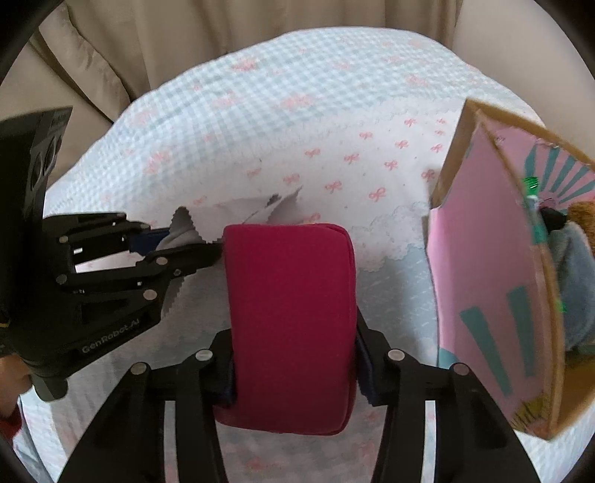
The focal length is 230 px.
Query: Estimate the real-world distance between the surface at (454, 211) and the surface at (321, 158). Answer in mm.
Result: about 131 millimetres
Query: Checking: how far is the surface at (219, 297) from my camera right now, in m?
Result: about 0.165 metres
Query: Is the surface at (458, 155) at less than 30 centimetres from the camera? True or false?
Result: true
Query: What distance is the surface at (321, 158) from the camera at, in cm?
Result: about 20.3 centimetres
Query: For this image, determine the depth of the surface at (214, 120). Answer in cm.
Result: about 26.3 centimetres
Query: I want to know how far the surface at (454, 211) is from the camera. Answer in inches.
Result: about 4.7 inches
